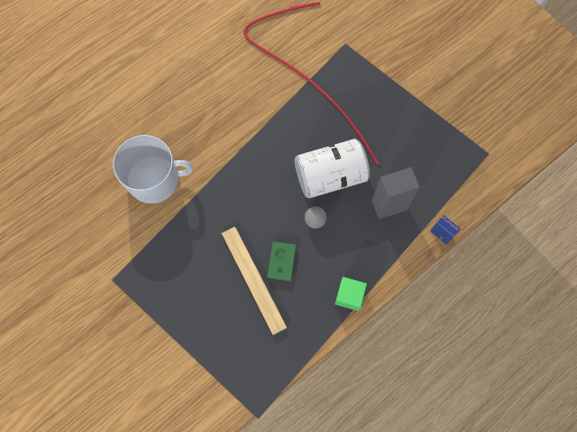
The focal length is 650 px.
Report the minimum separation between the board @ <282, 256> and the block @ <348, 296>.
7.9 cm.
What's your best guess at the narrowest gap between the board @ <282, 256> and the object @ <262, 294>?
0.9 cm.
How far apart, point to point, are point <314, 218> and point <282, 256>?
8.3 cm.
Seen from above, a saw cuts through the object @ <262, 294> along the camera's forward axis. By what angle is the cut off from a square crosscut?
63°.
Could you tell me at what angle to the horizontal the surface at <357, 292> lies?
0°.
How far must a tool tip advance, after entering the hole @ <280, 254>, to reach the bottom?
0.4 cm.
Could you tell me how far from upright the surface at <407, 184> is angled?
89°.
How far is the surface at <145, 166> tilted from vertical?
90°.
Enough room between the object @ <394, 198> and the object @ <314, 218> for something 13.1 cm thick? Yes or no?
No.
